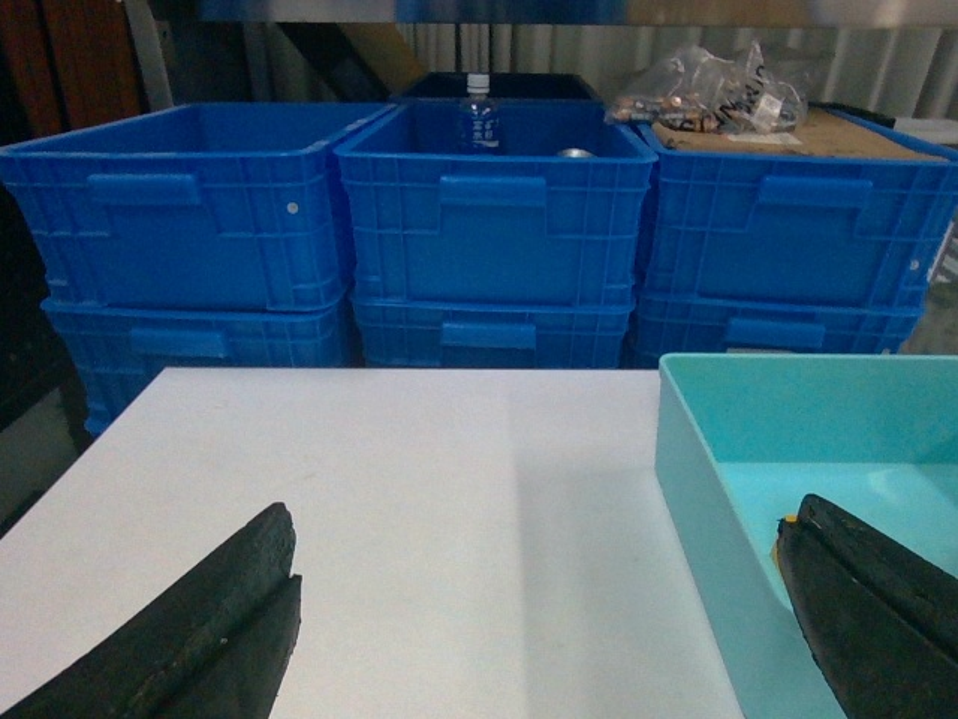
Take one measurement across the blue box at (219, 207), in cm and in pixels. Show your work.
Actual span ≈ 30.5 cm
Opposite edges: (21, 207), (346, 207)
Span in pixels = 346 − 21 = 325 px
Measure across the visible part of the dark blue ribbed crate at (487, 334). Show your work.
Actual span ≈ 29.1 cm
Opposite edges: (361, 331), (622, 339)
Span in pixels = √((622 − 361)² + (339 − 331)²) = 261 px
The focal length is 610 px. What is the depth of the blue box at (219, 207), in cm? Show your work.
Distance = focal length × actual span ÷ span in pixels = 610 × 30.5 ÷ 325 = 57.2 cm
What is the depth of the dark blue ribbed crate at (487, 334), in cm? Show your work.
Distance = focal length × actual span ÷ span in pixels = 610 × 29.1 ÷ 261 = 68.0 cm
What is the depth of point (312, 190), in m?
0.574
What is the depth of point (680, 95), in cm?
77.3
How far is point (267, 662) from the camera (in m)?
0.091
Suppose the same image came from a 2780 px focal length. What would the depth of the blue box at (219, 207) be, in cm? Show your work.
Distance = focal length × actual span ÷ span in pixels = 2780 × 30.5 ÷ 325 = 260.9 cm
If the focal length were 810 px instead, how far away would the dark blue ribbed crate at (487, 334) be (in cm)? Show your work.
Distance = focal length × actual span ÷ span in pixels = 810 × 29.1 ÷ 261 = 90.3 cm
